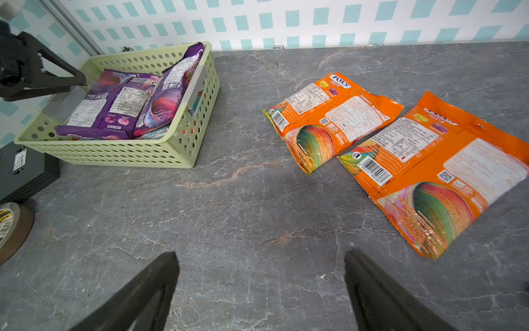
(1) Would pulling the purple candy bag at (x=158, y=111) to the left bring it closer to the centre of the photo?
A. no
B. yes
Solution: A
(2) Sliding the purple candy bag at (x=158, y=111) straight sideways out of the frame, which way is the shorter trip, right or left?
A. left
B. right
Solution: A
